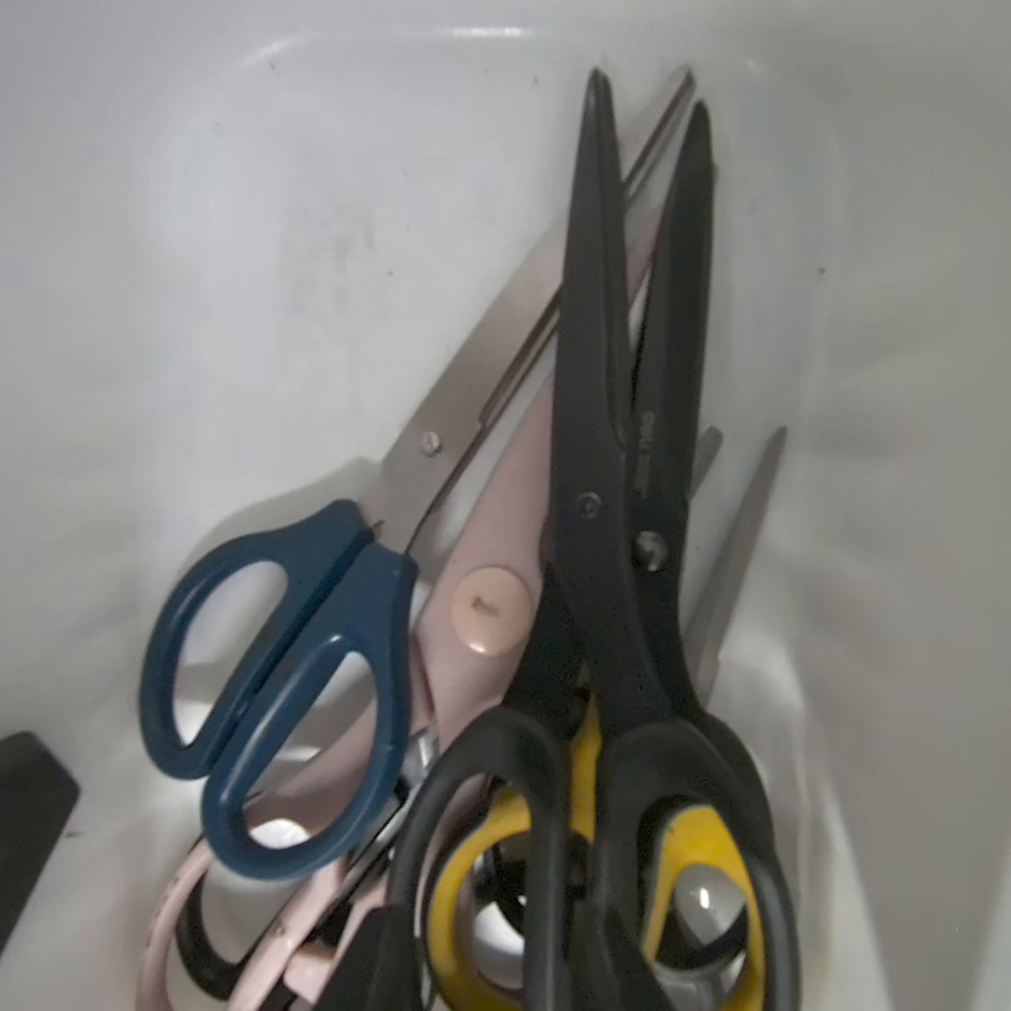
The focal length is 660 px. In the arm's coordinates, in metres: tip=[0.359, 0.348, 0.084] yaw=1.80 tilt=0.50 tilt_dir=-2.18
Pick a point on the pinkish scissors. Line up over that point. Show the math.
Pinkish scissors: pixel (489, 609)
Spot straight below the gripper: (505, 916)
Gap right in the image ≈ -0.013 m
Gap up in the image ≈ 0.039 m
Image right, in the arm's axes = (cos(yaw), sin(yaw)) = (cos(1.80), sin(1.80)) = (-0.227, 0.974)
Image up, in the arm's axes = (-sin(yaw), cos(yaw)) = (-0.974, -0.227)
Move = gap right · image right + gap up · image up = -0.013 · (-0.227, 0.974) + 0.039 · (-0.974, -0.227) = (-0.035, -0.022) m
Goal = tip + move = (0.359, 0.348) + (-0.035, -0.022) = (0.324, 0.326) m
Distance to move = √((-0.035)² + (-0.022)²) = 0.041 m
Lined up to begin with (within 0.02 m)? 0.041 ≥ 0.02, so no
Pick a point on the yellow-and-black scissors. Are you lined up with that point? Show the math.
Yellow-and-black scissors: pixel (698, 832)
Spot straight below the gripper: (505, 916)
Gap right in the image ≈ 0.028 m
Gap up in the image ≈ 0.009 m
Image right, in the arm's axes = (cos(yaw), sin(yaw)) = (cos(1.80), sin(1.80)) = (-0.227, 0.974)
Image up, in the arm's axes = (-sin(yaw), cos(yaw)) = (-0.974, -0.227)
Move = gap right · image right + gap up · image up = 0.028 · (-0.227, 0.974) + 0.009 · (-0.974, -0.227) = (-0.015, 0.025) m
Goal = tip + move = (0.359, 0.348) + (-0.015, 0.025) = (0.344, 0.373) m
Distance to move = √((-0.015)² + 0.025²) = 0.029 m
Lined up (within 0.02 m)? 0.029 ≥ 0.02, so no
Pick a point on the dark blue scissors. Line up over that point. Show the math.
Dark blue scissors: pixel (348, 609)
Spot straight below the gripper: (505, 916)
Gap right in the image ≈ -0.042 m
Gap up in the image ≈ 0.037 m
Image right, in the arm's axes = (cos(yaw), sin(yaw)) = (cos(1.80), sin(1.80)) = (-0.227, 0.974)
Image up, in the arm's axes = (-sin(yaw), cos(yaw)) = (-0.974, -0.227)
Move = gap right · image right + gap up · image up = -0.042 · (-0.227, 0.974) + 0.037 · (-0.974, -0.227) = (-0.027, -0.049) m
Goal = tip + move = (0.359, 0.348) + (-0.027, -0.049) = (0.332, 0.299) m
Distance to move = √((-0.027)² + (-0.049)²) = 0.056 m
Lined up to begin with (within 0.02 m)? 0.056 ≥ 0.02, so no
